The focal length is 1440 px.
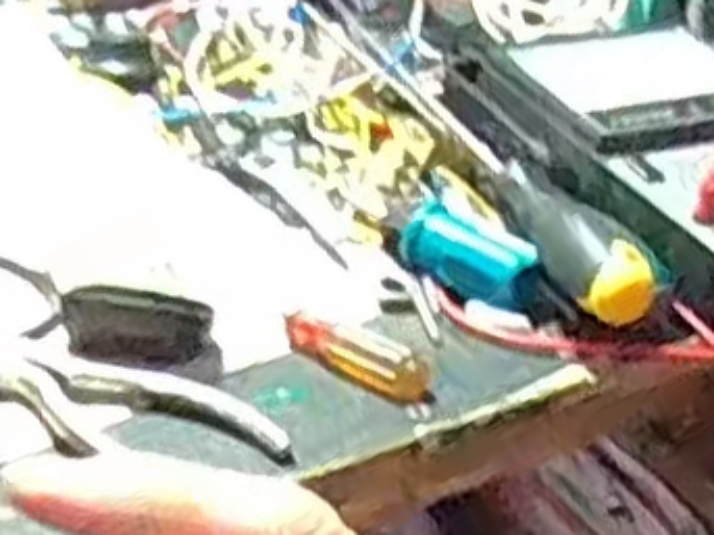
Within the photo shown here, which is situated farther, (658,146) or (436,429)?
(658,146)

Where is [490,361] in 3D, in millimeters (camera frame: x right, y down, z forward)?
(47, 33, 505)

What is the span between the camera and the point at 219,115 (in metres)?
0.63

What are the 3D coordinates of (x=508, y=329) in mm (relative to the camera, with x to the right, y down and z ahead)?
(55, 23, 519)

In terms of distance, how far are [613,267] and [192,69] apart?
0.25 meters

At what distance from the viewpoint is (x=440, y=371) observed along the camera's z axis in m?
0.50

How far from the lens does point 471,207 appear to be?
609mm

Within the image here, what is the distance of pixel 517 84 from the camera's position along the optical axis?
598 millimetres

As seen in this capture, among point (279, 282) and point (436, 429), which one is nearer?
point (436, 429)

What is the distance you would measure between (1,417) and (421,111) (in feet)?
0.84

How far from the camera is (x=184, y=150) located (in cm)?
60.8

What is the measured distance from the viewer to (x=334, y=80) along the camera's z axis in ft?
2.09

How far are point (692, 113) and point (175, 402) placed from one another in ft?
0.83

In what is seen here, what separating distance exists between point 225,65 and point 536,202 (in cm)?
19.4

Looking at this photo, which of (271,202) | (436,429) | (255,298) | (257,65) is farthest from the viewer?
(257,65)

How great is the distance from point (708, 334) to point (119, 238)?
0.23 meters

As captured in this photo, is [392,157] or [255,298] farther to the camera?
[392,157]

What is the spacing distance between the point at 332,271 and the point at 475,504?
0.466ft

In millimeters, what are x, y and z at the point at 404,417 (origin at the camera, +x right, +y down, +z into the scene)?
(16, 50, 476)

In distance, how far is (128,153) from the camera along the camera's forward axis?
605mm

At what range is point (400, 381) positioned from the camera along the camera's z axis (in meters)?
0.48

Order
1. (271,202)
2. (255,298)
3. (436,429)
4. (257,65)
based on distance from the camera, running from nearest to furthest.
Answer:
(436,429) < (255,298) < (271,202) < (257,65)

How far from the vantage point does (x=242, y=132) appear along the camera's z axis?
24.35 inches
